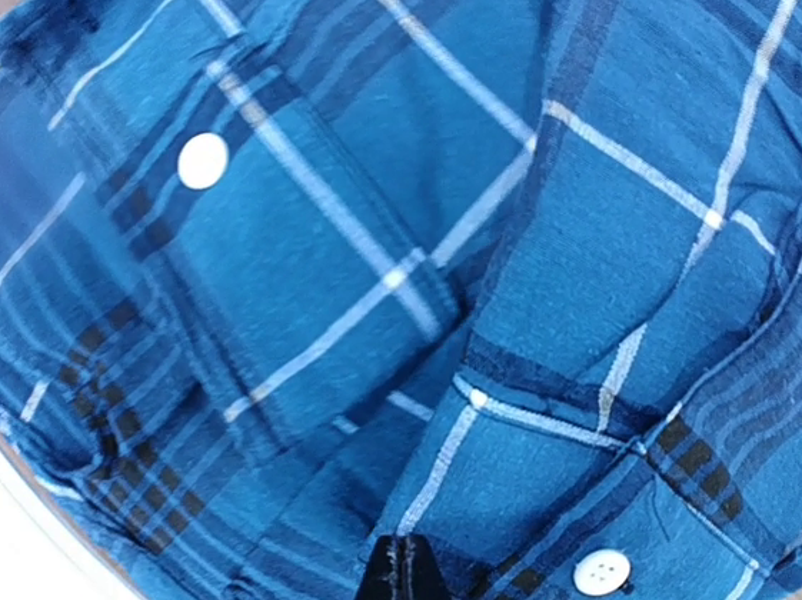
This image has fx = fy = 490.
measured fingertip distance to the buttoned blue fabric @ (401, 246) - 7 cm
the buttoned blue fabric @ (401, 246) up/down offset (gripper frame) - up: 6 cm
